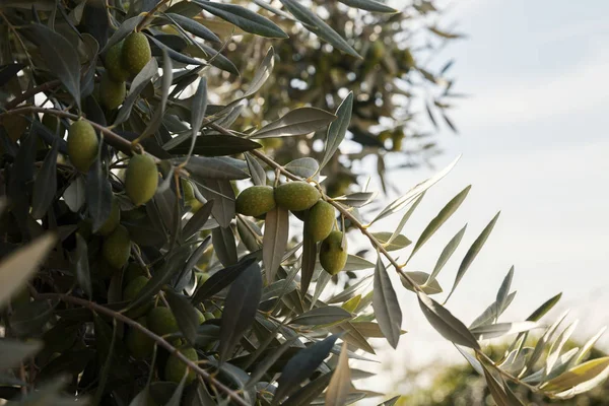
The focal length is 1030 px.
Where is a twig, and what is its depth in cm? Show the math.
Pixel: (342, 211)
Opposite edges: (210, 124), (421, 288)
Size in the image = sqrt((421 - 210)^2 + (288 - 124)^2) = 267 px
Actual size: about 13.5 cm
Depth = focal length * actual size / size in the image = 1030 * 13.5 / 267 = 52.1 cm
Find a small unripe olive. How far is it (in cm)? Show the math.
Pixel: (141, 179)
Opposite edges: (138, 205), (142, 154)
Size in the image = sqrt((142 - 138)^2 + (205 - 154)^2) = 51 px
Actual size: about 2.2 cm
Depth = focal length * actual size / size in the image = 1030 * 2.2 / 51 = 44.4 cm
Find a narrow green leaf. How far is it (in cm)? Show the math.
Pixel: (240, 310)
Opposite edges: (220, 362), (256, 264)
Size in the image = sqrt((256 - 220)^2 + (362 - 264)^2) = 104 px
Actual size: about 4.7 cm
Depth = focal length * actual size / size in the image = 1030 * 4.7 / 104 = 46.5 cm
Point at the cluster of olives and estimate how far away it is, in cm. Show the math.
Pixel: (156, 326)
Opposite edges: (125, 270), (188, 383)
Size in the image = sqrt((188 - 125)^2 + (383 - 270)^2) = 129 px
Actual size: about 6.1 cm
Depth = focal length * actual size / size in the image = 1030 * 6.1 / 129 = 48.7 cm
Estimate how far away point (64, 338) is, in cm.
50.3
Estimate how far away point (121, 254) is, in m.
0.490
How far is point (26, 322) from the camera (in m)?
0.475
